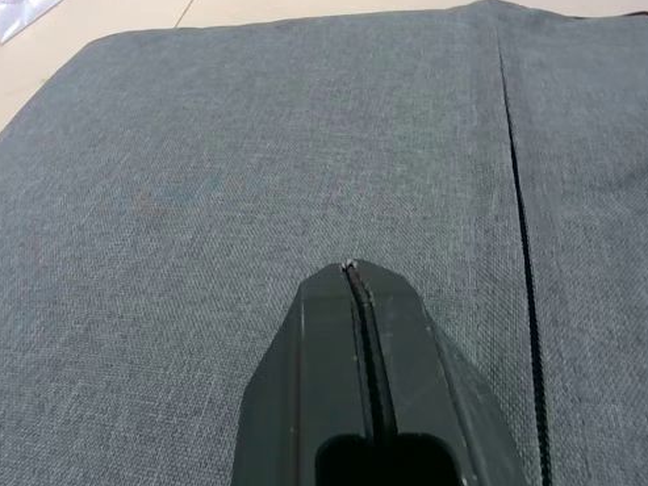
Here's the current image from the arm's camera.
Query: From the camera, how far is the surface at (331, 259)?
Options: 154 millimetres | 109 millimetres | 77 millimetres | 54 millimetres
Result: 109 millimetres
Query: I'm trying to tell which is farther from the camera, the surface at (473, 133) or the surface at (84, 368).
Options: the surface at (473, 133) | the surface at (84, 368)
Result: the surface at (473, 133)
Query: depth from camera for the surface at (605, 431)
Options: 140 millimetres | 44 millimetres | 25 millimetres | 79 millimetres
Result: 79 millimetres
